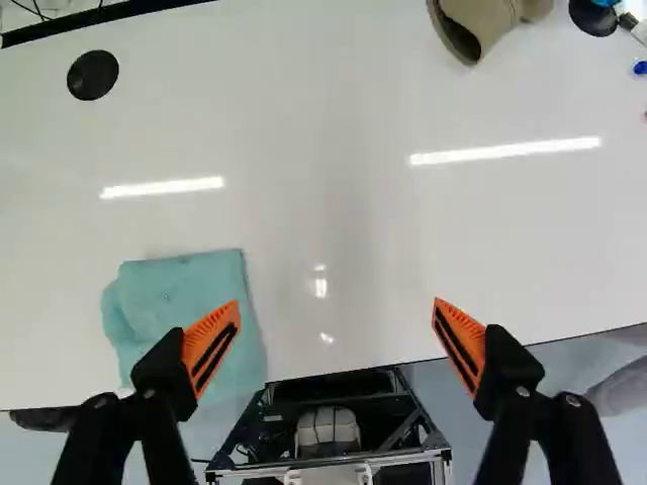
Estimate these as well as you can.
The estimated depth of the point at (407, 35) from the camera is 37 cm.
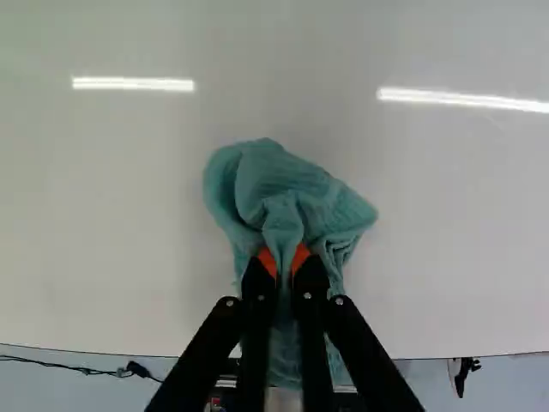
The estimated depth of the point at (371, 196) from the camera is 22 cm.
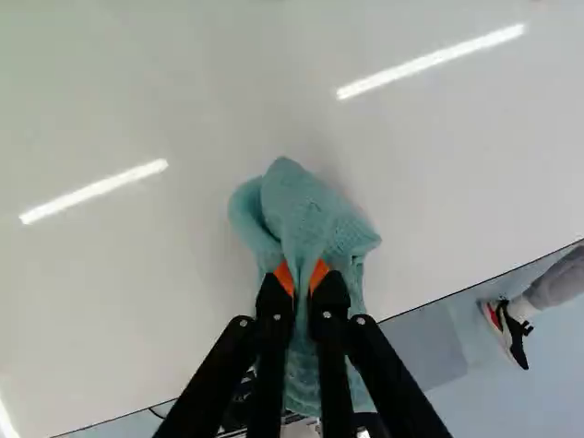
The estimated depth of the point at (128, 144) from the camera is 28 cm.
